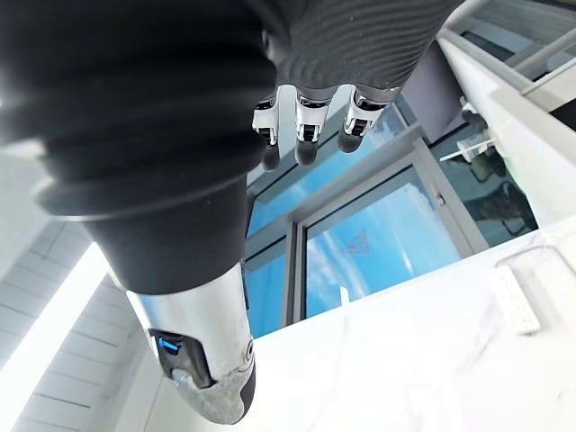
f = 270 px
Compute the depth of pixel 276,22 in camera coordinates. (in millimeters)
~61 mm.

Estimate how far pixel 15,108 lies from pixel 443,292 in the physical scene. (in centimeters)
~100.2 cm.

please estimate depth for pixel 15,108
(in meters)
~0.045 m.

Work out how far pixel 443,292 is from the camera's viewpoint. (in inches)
~33.4 in.

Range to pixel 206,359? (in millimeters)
~70 mm.

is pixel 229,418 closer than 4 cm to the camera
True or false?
False.

